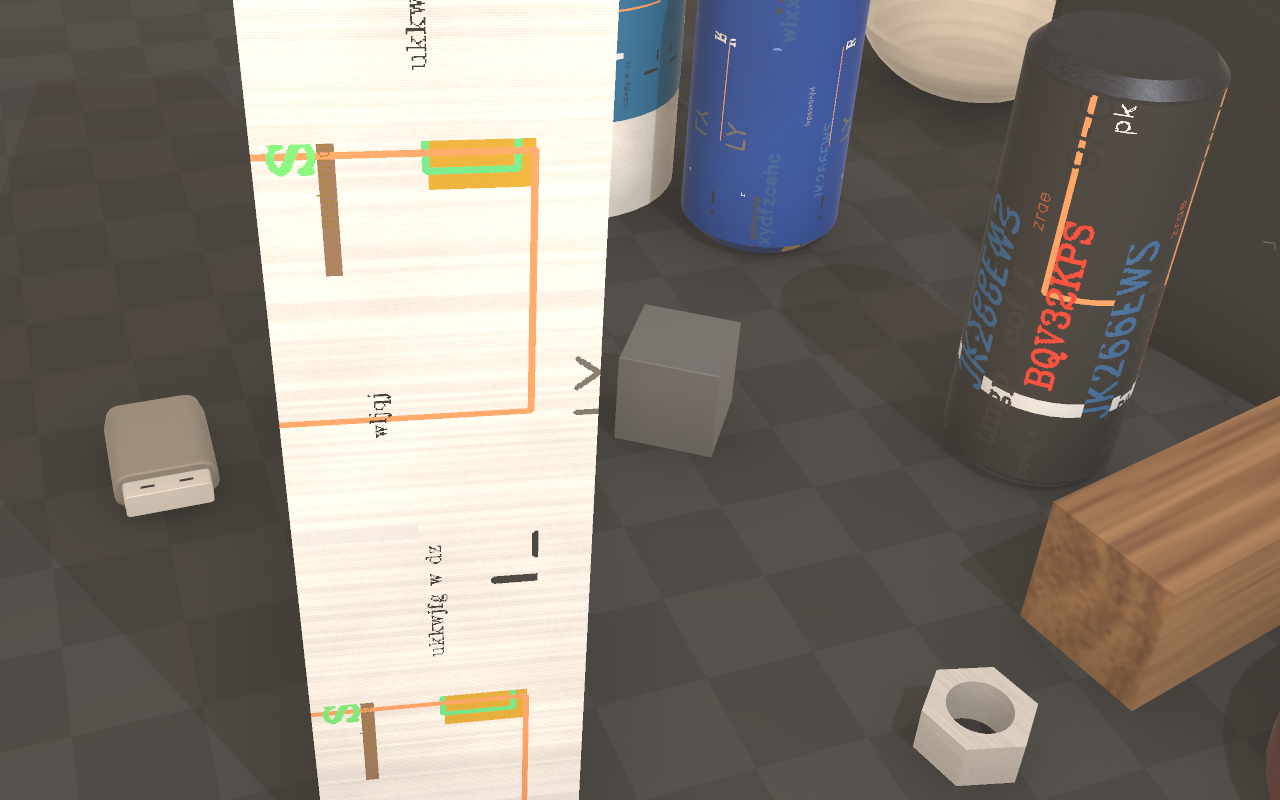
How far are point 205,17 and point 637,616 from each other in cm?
43.2

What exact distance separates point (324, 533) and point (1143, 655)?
0.698 feet

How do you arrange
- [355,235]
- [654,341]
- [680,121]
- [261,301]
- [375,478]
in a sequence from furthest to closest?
[680,121] → [261,301] → [654,341] → [375,478] → [355,235]

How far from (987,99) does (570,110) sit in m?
0.459

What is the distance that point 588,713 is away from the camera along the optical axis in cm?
37.8

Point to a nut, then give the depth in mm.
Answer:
(985, 707), 380 mm

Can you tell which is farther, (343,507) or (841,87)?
(841,87)

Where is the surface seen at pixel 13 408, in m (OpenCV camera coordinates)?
(-0.192, 0.003, 0.463)

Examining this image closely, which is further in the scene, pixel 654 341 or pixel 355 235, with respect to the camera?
pixel 654 341

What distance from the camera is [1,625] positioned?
39.0 centimetres

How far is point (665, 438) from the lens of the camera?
462 mm

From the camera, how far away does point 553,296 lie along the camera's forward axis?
0.854 feet

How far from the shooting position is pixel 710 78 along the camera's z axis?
52.7 cm

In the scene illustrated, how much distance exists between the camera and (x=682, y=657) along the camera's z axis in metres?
0.395

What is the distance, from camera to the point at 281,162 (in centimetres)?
23.6

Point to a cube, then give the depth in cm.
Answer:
(676,380), 44.9 cm

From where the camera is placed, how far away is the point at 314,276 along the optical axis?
250mm

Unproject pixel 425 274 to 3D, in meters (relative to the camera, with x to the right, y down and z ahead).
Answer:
(-0.036, -0.021, 0.253)
